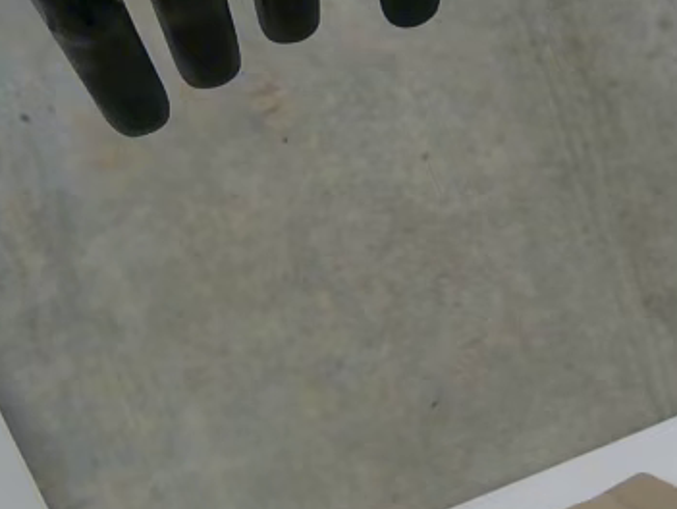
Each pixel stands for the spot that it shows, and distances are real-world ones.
The distance of pixel [157, 195] from pixel [587, 89] is about 39.1 centimetres.
The distance from the camera to pixel [70, 139] is 67.4 centimetres.
In this image, the depth of pixel [587, 89] is roughly 66.8 centimetres.
Measured point to point, pixel [421, 240] and pixel [562, 207] are 13.3 centimetres apart.
